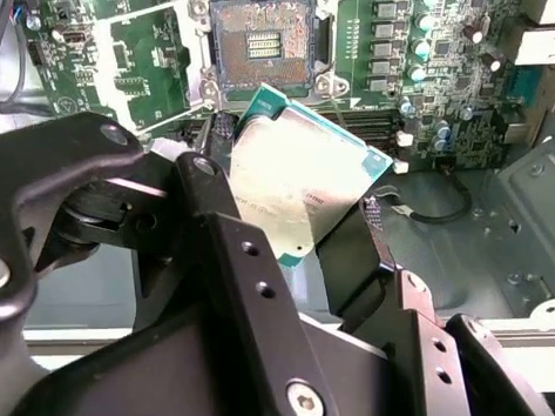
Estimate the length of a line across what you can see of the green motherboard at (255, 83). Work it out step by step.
Real size ≈ 30.5 cm
Edges: (42, 83), (536, 83)
Size in the image = 536 - 42 = 494 px
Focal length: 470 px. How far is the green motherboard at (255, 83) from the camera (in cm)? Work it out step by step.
Distance from the camera = focal length * real size / size in the image = 470 * 30.5 / 494 = 29.0 cm
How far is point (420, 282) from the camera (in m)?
0.131
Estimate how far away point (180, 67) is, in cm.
28.5
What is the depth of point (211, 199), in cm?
10.5
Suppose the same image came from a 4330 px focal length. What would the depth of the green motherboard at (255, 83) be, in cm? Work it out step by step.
Distance from the camera = focal length * real size / size in the image = 4330 * 30.5 / 494 = 267.3 cm
